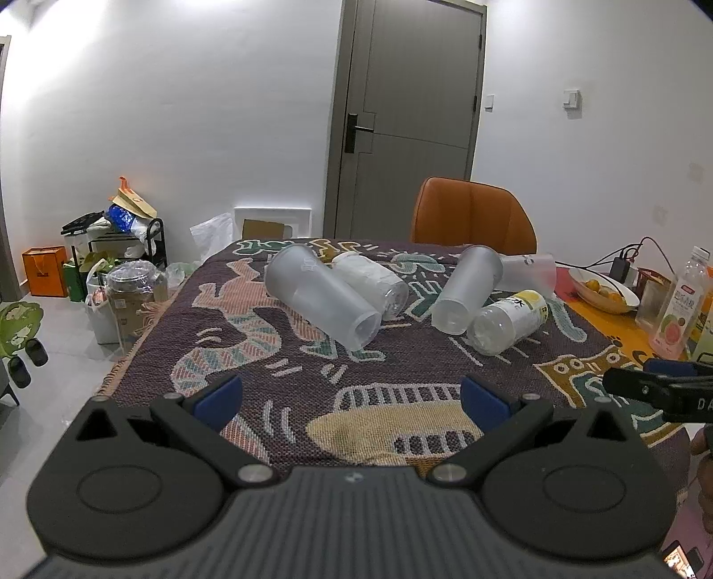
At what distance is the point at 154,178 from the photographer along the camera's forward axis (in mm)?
1581

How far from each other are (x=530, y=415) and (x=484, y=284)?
419 millimetres

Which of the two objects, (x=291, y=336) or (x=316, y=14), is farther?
(x=316, y=14)

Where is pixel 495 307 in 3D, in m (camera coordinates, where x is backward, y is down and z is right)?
(-0.379, 0.012, 0.173)

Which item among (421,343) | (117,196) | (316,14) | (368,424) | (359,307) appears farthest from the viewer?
(117,196)

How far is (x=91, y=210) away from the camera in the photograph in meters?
1.563

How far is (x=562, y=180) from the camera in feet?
3.596

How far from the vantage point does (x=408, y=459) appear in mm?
247

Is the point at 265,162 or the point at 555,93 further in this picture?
the point at 265,162

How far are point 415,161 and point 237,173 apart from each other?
3.333ft

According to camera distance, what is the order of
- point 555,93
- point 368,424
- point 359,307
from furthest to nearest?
1. point 555,93
2. point 359,307
3. point 368,424

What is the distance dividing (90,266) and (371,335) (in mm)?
1977

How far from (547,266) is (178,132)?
1855 millimetres

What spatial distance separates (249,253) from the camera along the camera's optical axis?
2.013ft

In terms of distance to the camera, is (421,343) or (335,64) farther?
(335,64)

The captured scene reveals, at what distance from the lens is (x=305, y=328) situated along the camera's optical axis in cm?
41.0

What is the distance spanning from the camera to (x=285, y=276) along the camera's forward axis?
40.6cm

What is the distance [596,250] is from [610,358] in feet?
2.618

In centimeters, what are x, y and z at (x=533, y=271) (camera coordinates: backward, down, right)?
(-52.6, -4.8, 31.9)

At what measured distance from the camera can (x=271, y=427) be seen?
26.2 cm

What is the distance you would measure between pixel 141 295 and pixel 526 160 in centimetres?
181.3

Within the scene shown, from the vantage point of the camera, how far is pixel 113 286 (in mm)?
1115

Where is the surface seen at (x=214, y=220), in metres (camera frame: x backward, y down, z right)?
(-1.628, -0.411, -0.743)
